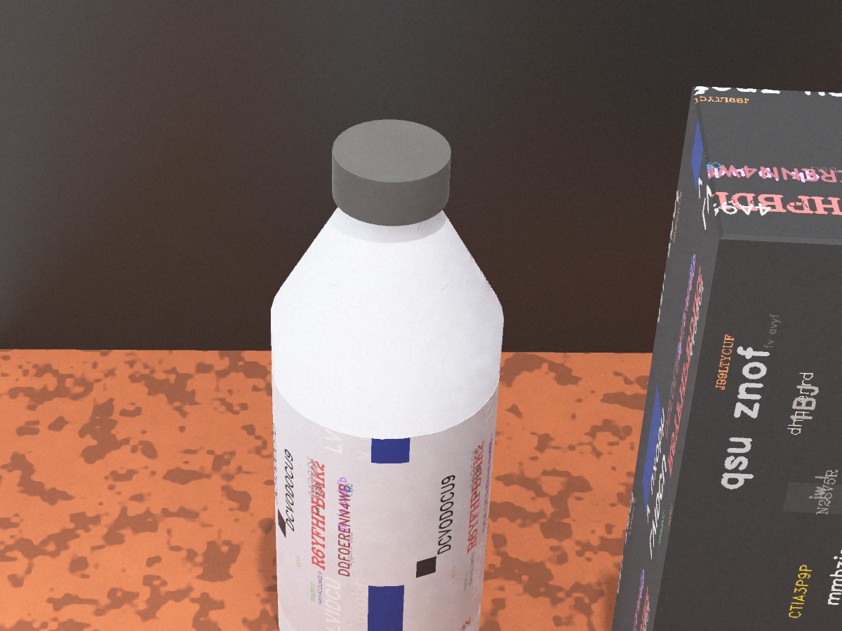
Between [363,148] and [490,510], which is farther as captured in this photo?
[490,510]

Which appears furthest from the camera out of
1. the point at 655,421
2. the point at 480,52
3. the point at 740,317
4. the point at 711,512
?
the point at 480,52

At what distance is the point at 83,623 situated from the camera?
1.727 feet

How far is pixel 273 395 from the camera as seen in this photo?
46.9 cm

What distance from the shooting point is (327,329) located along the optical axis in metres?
0.437

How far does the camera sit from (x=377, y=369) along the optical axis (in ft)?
1.425

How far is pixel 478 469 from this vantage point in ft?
1.546

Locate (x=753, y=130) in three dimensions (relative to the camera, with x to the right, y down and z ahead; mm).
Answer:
(73, -41, 374)

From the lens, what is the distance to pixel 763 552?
0.394 m

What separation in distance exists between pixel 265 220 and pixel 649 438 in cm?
21.1

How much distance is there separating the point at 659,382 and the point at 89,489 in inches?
9.20

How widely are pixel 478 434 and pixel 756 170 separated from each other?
0.131m

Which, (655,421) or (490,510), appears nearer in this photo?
(655,421)

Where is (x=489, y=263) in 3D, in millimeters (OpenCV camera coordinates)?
(25, -19, 615)

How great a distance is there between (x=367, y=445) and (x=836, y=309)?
0.143 m

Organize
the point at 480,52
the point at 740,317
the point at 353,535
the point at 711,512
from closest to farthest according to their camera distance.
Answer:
1. the point at 740,317
2. the point at 711,512
3. the point at 353,535
4. the point at 480,52

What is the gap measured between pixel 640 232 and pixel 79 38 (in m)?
0.207

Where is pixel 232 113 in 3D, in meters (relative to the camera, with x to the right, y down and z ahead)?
(-0.064, -0.068, 0.574)

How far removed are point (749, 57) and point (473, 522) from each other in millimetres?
193

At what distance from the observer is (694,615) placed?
1.339 feet

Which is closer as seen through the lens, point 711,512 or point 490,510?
point 711,512

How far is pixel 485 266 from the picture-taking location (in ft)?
2.022

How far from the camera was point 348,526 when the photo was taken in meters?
0.467
